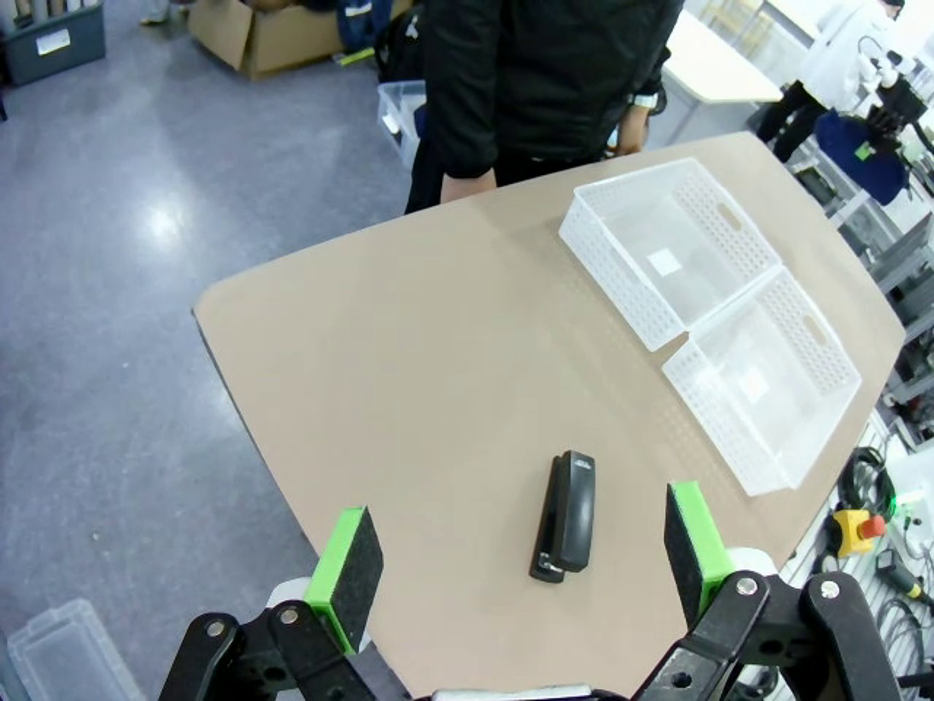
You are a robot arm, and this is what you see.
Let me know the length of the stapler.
123 mm
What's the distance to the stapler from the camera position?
434 mm
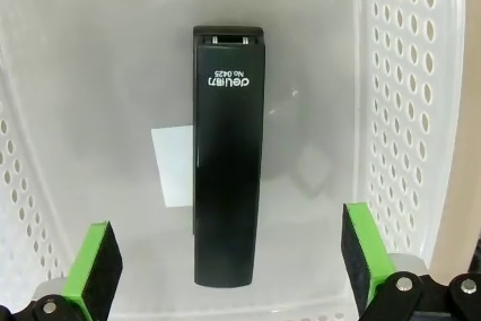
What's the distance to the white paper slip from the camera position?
221 mm
